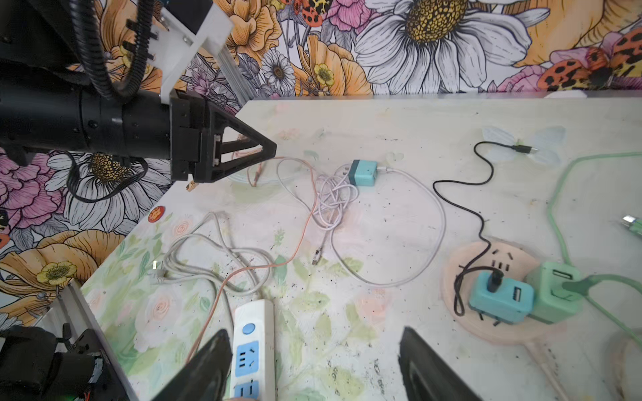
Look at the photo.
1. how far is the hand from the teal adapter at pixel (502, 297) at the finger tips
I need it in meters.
I estimate 0.198 m.
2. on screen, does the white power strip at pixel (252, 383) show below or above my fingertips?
In the camera image, the white power strip at pixel (252, 383) is below the fingertips.
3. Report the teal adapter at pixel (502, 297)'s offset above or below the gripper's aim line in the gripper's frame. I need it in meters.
The TCP, moving up or down in the gripper frame to center on the teal adapter at pixel (502, 297), needs to go 0.064 m down.
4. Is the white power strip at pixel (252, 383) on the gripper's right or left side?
That's left.
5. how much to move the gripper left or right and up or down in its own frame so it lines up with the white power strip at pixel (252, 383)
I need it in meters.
The gripper should go 0.074 m to the left and 0.214 m down.
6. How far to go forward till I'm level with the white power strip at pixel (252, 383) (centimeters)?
Around 9.8 cm to go.
